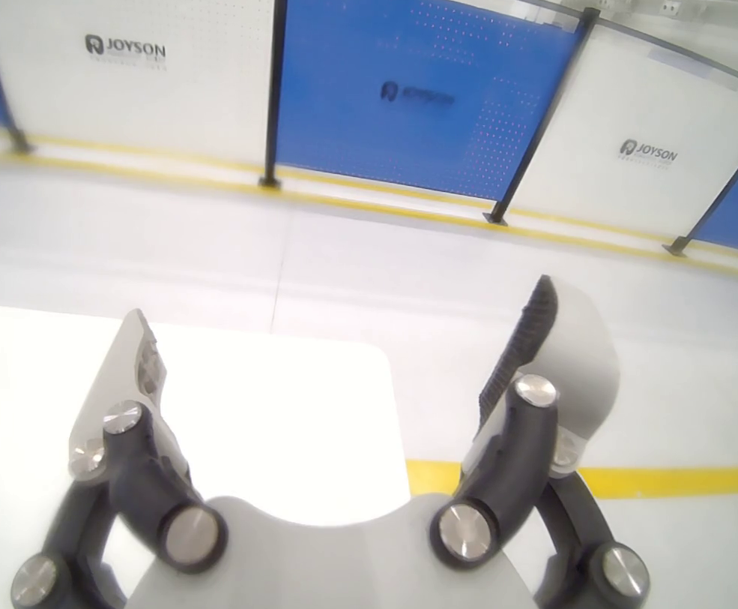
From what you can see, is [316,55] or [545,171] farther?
[545,171]

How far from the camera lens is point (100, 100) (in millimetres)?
1744

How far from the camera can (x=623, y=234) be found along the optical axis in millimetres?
2560

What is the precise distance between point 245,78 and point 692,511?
8.324 feet

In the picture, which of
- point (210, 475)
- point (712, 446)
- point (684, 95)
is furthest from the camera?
point (684, 95)

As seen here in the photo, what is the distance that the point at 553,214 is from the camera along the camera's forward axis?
244.2 cm

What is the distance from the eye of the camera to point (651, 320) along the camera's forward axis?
1.88m

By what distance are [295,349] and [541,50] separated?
6.885 ft

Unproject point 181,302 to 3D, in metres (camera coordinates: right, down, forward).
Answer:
(-0.703, -0.003, 1.290)

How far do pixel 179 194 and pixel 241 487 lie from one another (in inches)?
72.20

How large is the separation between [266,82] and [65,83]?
3.548 ft

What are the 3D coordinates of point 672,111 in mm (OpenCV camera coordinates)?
(1723, -1089, 2019)

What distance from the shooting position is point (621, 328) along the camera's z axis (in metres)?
1.78

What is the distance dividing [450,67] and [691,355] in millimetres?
1822

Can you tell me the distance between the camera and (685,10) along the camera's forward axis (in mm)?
1866

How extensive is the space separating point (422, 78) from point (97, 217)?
1.73 metres

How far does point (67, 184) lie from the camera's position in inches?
64.98

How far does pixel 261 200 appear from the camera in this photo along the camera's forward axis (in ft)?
6.17

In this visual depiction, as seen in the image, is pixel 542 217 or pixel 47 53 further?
pixel 542 217

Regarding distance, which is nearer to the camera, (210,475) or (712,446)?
(210,475)

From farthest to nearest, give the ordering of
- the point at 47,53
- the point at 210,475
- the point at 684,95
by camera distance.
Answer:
the point at 684,95
the point at 47,53
the point at 210,475

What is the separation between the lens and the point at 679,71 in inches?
73.87

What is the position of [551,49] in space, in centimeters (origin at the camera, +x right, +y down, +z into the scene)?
(91.6, -127.9, 177.6)
